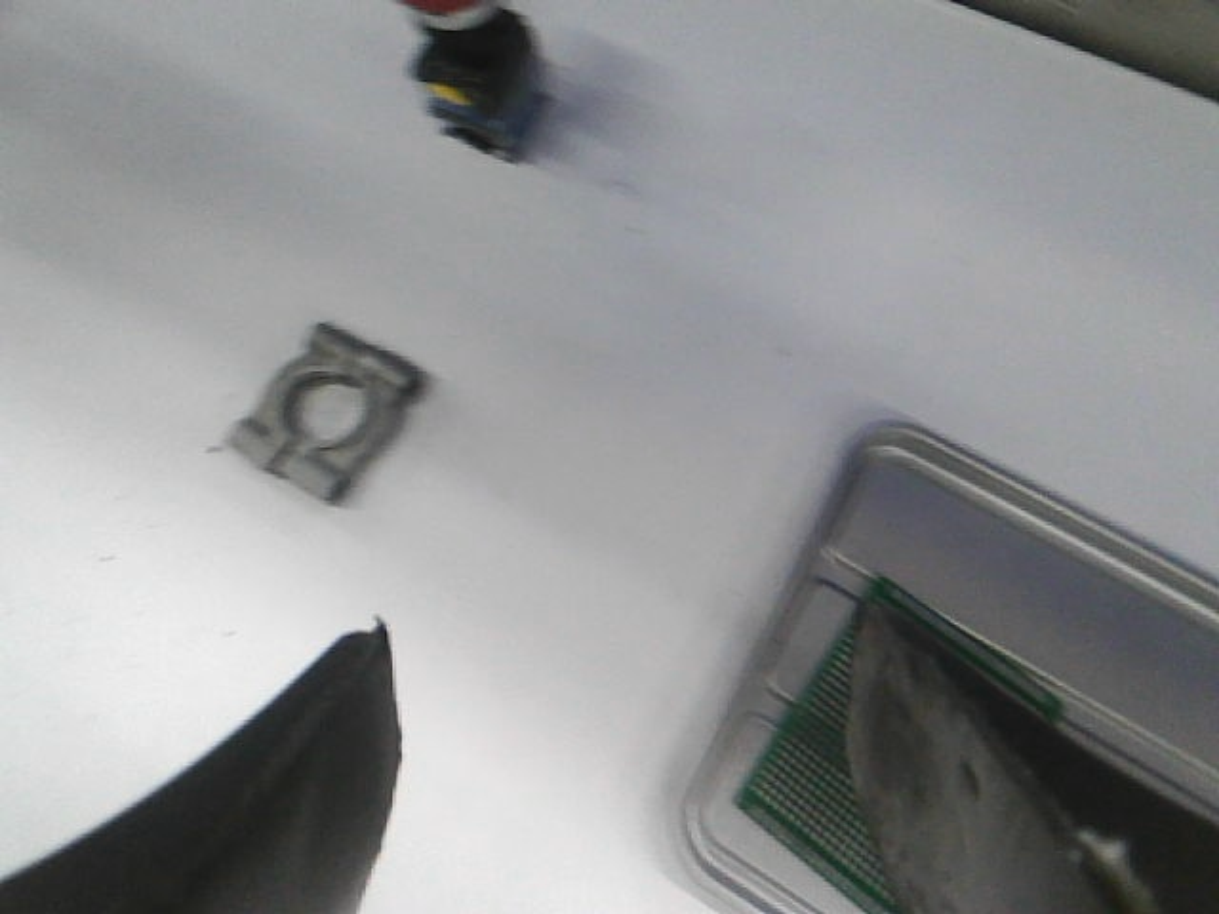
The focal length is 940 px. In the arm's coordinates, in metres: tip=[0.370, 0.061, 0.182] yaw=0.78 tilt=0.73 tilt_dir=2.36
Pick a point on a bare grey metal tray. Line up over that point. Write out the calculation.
Bare grey metal tray: pixel (1098, 614)
Where the gripper would land: (634, 752)
Offset right in the picture: about 0.137 m
Offset up in the picture: about 0.036 m
Picture right, in the arm's axes = (cos(yaw), sin(yaw)) = (cos(0.78), sin(0.78)) = (0.711, 0.703)
Picture up, in the arm's axes = (-sin(yaw), cos(yaw)) = (-0.703, 0.711)
Move = offset right * picture right + offset up * picture up = 0.137 * (0.711, 0.703) + 0.036 * (-0.703, 0.711) = (0.072, 0.122) m
Target = tip + move = (0.370, 0.061) + (0.072, 0.122) = (0.442, 0.183) m
Distance to move = sqrt(0.072^2 + 0.122^2) = 0.142 m
Lined up before moving (within 0.02 m)? 0.142 >= 0.02, so no
